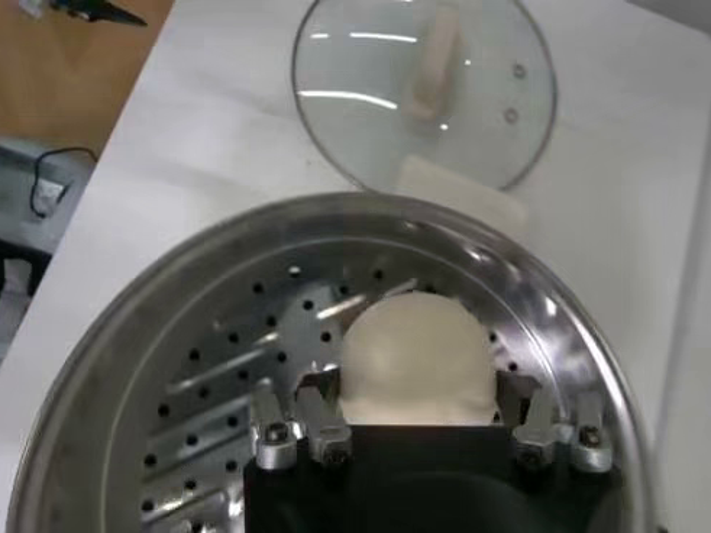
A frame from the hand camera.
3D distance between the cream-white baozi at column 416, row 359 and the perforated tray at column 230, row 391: 133 millimeters
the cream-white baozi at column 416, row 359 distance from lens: 219 millimeters
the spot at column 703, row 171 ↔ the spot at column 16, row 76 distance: 1463 millimeters
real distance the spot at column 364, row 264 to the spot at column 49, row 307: 310 millimeters
